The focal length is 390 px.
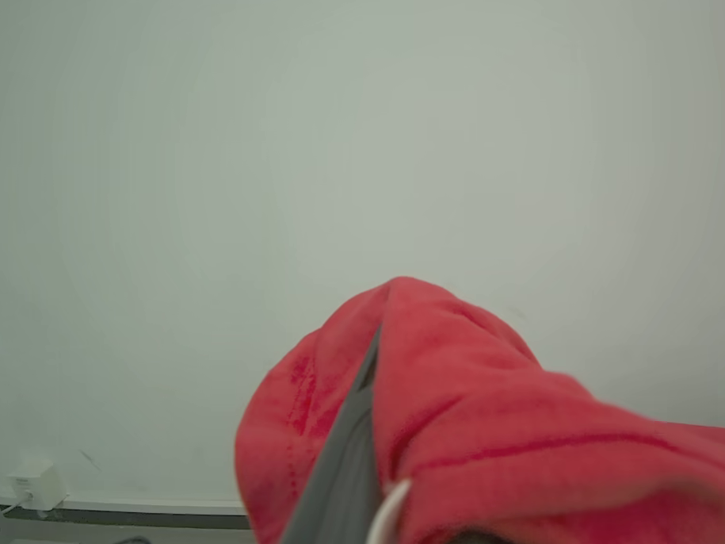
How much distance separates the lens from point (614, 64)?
0.481 meters

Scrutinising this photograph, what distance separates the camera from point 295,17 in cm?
57.4

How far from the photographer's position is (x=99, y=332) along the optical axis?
77.2 cm

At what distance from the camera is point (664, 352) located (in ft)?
1.735

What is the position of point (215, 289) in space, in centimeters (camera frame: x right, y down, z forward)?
(-25.0, 3.2, 69.2)

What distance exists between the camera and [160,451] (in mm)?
802

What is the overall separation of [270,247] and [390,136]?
257 mm

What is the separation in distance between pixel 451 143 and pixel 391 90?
0.111 metres

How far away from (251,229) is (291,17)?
308 millimetres

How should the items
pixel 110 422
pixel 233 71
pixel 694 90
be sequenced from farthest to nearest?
pixel 110 422, pixel 233 71, pixel 694 90

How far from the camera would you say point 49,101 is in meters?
0.694

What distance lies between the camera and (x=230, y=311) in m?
0.694

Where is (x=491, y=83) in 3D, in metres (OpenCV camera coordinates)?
(0.175, -0.256, 0.525)

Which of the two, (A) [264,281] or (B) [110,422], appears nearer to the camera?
(A) [264,281]

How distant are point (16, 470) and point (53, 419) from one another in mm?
187

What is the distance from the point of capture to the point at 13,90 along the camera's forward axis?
70.6 cm

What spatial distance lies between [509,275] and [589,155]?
0.199m

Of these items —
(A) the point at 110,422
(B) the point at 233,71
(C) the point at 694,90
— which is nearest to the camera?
(C) the point at 694,90

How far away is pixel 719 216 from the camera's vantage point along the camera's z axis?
1.562 feet

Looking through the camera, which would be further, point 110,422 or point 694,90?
point 110,422

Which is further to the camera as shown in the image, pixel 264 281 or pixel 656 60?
pixel 264 281

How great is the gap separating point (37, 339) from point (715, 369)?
48.32 inches

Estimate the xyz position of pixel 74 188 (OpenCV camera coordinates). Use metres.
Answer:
(-0.488, -0.140, 0.718)
